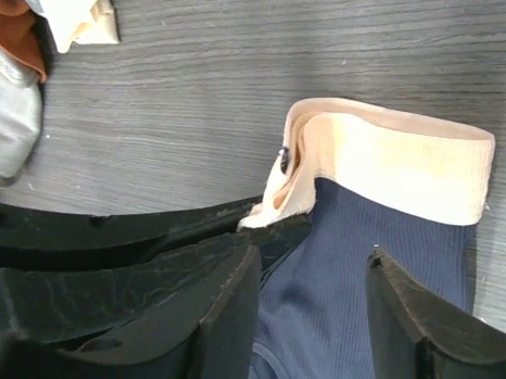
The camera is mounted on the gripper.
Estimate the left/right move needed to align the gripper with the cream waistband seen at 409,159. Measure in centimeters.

right: 4 centimeters

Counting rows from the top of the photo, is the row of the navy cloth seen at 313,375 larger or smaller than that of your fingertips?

larger

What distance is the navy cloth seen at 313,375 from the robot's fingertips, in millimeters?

156 millimeters

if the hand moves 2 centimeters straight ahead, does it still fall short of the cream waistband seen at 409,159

yes

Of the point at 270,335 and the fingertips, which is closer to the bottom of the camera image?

the point at 270,335

